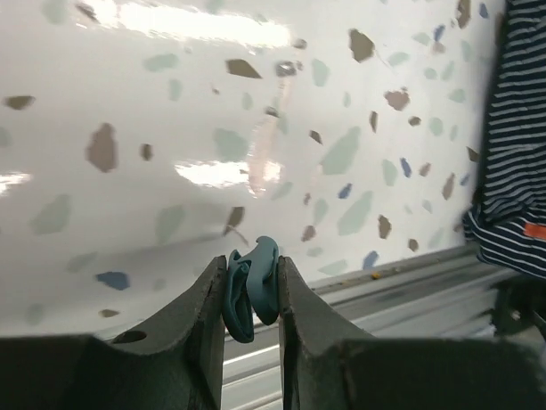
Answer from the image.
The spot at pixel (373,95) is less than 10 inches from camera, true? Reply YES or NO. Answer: YES
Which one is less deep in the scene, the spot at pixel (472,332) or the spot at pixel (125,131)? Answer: the spot at pixel (125,131)
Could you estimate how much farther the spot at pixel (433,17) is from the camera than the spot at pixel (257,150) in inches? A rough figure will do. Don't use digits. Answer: one inch
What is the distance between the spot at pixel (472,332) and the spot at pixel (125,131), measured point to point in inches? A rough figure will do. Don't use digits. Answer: fourteen inches
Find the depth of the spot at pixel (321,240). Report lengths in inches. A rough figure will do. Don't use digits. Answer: nine inches
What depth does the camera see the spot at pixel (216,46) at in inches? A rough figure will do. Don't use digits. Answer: six inches
